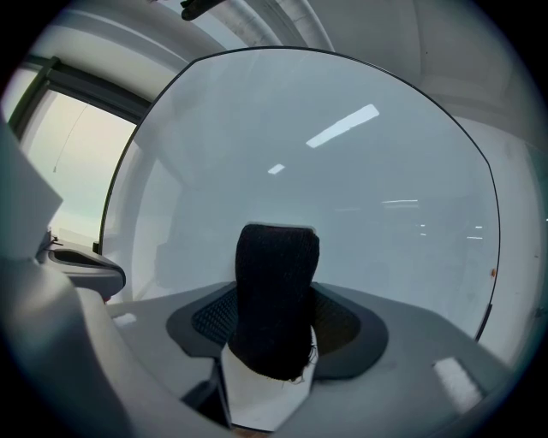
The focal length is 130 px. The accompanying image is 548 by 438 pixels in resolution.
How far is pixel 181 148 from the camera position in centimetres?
14.6

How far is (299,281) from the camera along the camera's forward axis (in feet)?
0.299

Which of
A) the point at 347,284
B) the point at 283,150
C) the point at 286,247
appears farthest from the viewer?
the point at 283,150

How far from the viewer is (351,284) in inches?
4.55

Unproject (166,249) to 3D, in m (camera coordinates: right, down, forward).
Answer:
(-0.136, 0.040, 0.130)

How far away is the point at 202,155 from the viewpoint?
142 millimetres

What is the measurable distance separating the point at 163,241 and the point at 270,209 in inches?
5.52

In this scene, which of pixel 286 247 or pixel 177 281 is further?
pixel 177 281

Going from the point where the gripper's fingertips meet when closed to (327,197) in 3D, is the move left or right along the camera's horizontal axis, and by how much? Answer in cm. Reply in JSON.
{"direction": "right", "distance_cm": 6.0}

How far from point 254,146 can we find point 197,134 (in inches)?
3.64

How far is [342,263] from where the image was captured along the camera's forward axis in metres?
0.119

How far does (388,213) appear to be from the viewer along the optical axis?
0.123 m

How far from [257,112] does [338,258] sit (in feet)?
0.677

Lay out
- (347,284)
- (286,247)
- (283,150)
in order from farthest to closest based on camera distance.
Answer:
(283,150) > (347,284) > (286,247)

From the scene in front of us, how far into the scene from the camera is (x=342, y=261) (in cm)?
11.9

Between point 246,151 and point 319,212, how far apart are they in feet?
0.351

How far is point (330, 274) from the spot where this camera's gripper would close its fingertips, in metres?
0.063

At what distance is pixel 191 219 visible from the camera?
0.132m

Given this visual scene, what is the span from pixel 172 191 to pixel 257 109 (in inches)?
6.18

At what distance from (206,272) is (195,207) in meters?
0.074

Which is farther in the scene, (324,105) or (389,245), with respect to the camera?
(324,105)

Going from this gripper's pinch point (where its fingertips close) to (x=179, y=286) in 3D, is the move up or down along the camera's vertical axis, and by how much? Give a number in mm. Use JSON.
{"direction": "down", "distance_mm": 30}

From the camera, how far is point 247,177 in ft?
0.441

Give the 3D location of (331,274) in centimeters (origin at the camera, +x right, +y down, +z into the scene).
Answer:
(5.6, 5.7, 11.8)

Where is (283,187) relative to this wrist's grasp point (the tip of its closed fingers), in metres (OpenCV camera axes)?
(0.015, -0.084, 0.025)

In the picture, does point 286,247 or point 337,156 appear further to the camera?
point 337,156

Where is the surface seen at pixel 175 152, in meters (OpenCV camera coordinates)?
(-0.143, -0.092, 0.146)
